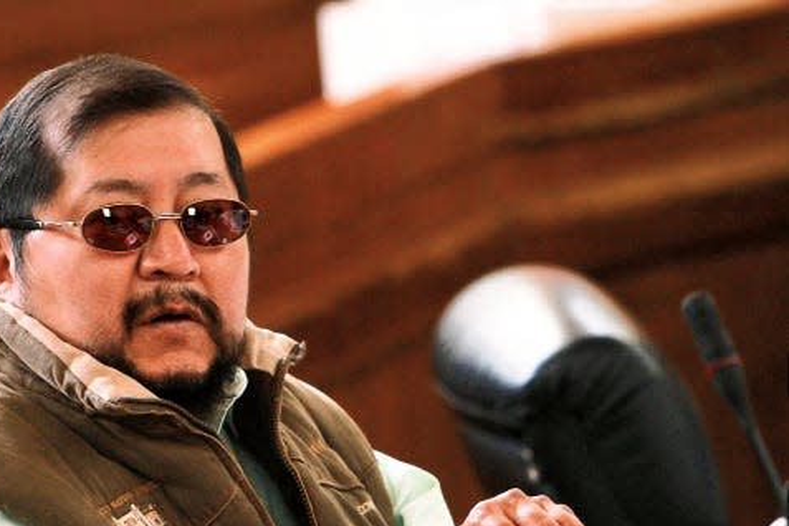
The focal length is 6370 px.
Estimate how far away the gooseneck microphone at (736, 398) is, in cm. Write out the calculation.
Opposite edges: (688, 293), (783, 500)
Actual size across the line of sight ≈ 15.0 cm
Apparent size = sqrt((783 - 688)^2 + (500 - 293)^2) = 228 px
Distance = focal length * actual size / apparent size = 6370 * 15.0 / 228 = 419.1 cm
